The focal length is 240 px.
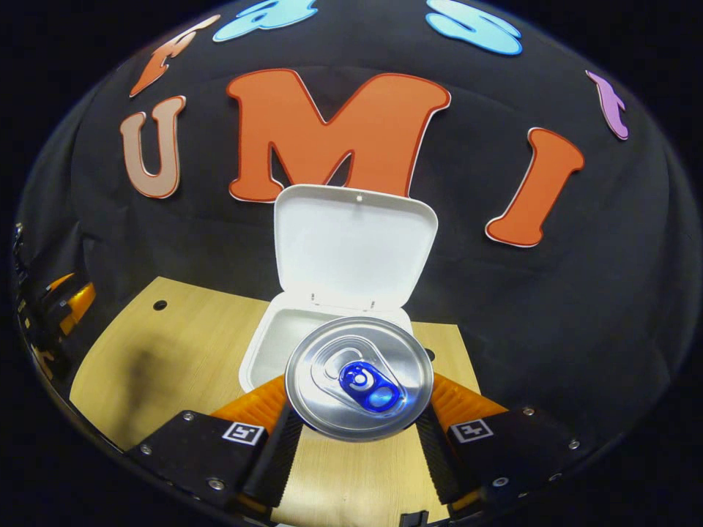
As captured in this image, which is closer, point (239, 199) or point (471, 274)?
point (239, 199)

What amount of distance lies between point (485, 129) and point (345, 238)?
0.984 feet

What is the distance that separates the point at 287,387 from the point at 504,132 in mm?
445

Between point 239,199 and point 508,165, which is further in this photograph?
point 239,199

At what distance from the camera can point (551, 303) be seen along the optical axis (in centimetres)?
50.9

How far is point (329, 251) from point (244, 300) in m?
0.481

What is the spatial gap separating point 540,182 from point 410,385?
0.450 metres

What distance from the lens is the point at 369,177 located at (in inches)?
13.80

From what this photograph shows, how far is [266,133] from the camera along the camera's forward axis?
306mm

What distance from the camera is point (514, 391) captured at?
21.34 inches

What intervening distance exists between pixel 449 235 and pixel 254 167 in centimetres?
38.4

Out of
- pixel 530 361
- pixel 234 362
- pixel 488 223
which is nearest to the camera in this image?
pixel 488 223

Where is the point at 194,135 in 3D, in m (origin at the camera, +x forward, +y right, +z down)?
(0.299, -0.292, -0.275)

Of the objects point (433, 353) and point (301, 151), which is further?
point (433, 353)

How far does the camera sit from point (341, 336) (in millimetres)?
108

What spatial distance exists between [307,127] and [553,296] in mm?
778

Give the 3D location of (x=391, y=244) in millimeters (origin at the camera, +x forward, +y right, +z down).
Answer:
(278, 48, -26)

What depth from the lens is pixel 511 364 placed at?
0.581 metres

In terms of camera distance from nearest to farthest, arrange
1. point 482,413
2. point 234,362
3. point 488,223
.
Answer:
point 482,413, point 488,223, point 234,362

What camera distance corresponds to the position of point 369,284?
32.1 cm

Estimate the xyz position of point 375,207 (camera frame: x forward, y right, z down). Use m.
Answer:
(0.245, 0.025, -0.068)

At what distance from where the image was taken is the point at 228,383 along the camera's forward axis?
40.7 centimetres

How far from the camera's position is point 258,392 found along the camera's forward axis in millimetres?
101
